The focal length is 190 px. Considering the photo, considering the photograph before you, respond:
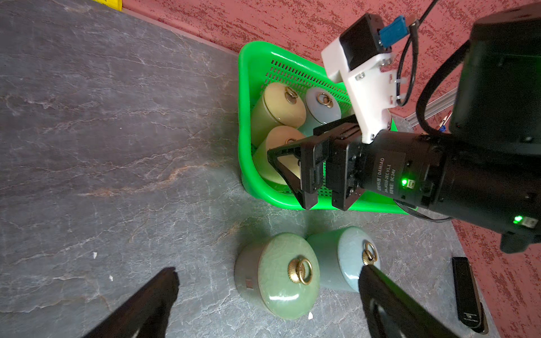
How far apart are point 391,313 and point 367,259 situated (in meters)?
0.207

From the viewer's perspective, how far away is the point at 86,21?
29.2 cm

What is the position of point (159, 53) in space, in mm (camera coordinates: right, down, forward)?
(-190, -186, 332)

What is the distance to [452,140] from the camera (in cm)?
13.6

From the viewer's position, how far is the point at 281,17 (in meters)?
0.398

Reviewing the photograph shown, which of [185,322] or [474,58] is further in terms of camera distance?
[185,322]

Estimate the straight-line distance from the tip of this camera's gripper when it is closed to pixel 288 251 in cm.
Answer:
12.1

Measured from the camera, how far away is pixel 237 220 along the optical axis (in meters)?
0.289

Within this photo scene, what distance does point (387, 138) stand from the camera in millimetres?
164

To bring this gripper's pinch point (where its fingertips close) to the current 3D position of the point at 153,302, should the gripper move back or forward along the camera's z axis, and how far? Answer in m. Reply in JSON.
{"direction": "back", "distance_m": 0.019}

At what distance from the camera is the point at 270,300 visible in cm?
18.6

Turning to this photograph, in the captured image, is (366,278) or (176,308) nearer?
(366,278)

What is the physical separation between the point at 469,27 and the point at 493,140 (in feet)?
1.946

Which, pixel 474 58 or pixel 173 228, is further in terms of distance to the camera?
pixel 173 228

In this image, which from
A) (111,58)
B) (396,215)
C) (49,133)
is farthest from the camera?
(396,215)

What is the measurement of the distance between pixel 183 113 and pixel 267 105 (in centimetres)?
14.2

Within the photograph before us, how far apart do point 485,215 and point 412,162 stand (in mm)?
49

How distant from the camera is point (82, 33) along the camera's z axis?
283 millimetres

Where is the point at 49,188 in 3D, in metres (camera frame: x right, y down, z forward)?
(-0.237, 0.021, 0.206)

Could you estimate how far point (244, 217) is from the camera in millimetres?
295

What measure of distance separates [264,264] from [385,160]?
0.147 m

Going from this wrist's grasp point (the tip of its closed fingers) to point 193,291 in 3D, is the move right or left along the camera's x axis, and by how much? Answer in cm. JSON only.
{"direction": "left", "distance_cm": 9.1}

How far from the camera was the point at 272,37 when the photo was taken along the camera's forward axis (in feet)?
1.425

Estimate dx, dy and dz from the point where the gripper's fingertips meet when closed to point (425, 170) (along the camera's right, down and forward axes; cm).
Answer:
(11.6, -4.8, 4.4)

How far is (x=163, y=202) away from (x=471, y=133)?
0.300 m

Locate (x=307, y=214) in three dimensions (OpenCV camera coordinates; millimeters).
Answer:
(74, 82, 355)

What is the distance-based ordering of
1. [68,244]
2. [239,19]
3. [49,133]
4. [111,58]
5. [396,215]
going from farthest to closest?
[396,215] > [239,19] > [111,58] > [49,133] > [68,244]
